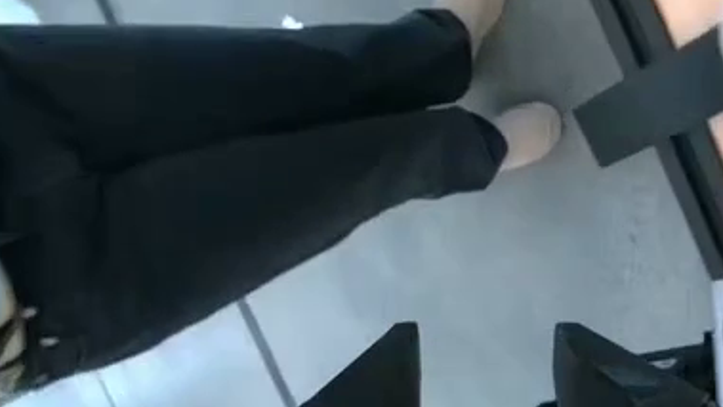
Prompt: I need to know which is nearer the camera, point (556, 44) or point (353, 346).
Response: Point (556, 44) is closest.

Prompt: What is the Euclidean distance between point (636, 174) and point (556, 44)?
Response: Estimated: 0.9 feet.

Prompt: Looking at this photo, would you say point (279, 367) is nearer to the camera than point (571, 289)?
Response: no

